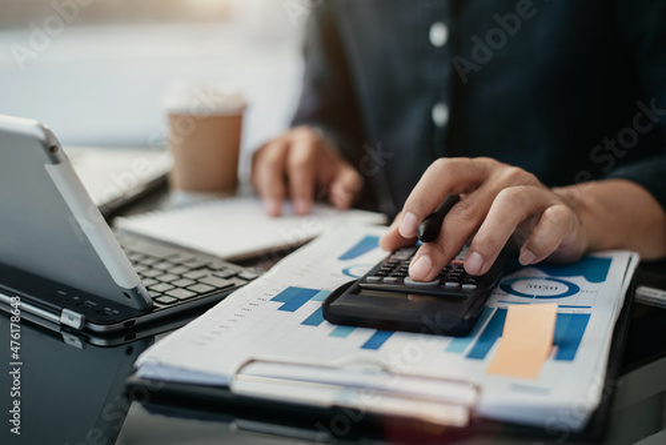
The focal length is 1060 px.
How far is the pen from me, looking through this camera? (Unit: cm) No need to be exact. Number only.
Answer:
67
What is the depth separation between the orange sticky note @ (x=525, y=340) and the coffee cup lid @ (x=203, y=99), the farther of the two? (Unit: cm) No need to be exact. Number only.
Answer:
39
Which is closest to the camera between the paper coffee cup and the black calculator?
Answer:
black calculator
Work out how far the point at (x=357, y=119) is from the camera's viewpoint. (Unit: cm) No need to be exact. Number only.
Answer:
128
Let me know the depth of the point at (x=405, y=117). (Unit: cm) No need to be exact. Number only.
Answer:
116
